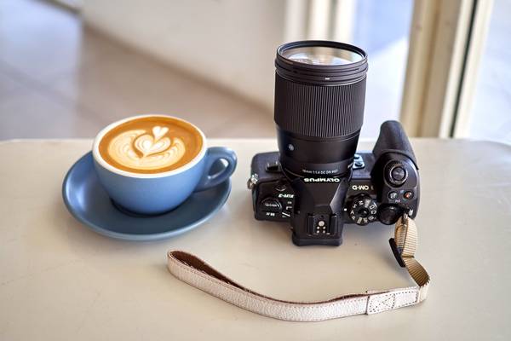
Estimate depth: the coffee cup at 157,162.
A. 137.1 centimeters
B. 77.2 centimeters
B.
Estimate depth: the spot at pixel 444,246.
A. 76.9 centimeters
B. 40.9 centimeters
A.
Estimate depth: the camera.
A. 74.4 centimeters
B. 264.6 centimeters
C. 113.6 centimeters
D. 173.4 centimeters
A.
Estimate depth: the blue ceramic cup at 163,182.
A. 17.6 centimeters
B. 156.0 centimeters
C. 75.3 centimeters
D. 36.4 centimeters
C.
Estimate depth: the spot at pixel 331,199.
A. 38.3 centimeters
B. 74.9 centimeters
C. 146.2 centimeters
B.
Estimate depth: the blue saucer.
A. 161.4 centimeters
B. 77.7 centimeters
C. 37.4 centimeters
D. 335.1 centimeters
B.
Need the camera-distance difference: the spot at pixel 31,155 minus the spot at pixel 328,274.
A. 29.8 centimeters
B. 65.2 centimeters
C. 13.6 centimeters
C.
